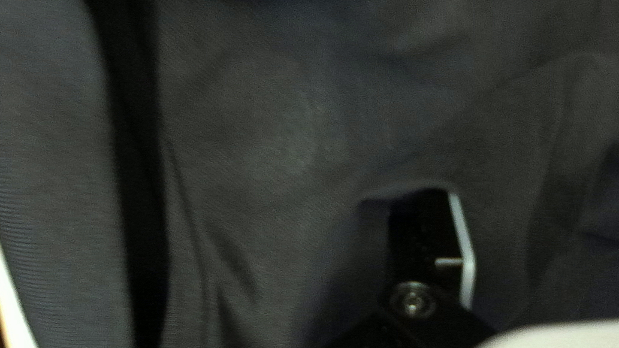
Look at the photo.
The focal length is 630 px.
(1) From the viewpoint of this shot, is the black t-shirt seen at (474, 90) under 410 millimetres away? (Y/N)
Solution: Y
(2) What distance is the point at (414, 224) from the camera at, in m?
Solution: 0.127 metres
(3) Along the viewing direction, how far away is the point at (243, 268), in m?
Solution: 0.181 metres
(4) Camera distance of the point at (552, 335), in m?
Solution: 0.073 metres
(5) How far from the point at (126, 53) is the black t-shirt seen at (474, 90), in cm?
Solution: 9.5 centimetres
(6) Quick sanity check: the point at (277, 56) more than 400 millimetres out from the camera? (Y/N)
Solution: N
